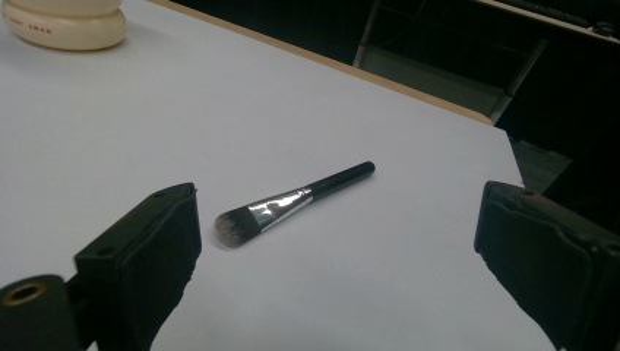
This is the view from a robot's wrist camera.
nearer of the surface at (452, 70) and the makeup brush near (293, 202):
the makeup brush near (293, 202)
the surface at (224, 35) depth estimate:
0.454 metres
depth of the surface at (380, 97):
0.409 metres
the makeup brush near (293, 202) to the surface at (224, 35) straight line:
0.346 metres
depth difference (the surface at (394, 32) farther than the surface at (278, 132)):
1.305 metres
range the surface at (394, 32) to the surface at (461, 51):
0.346 metres
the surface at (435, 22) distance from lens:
1.525 metres
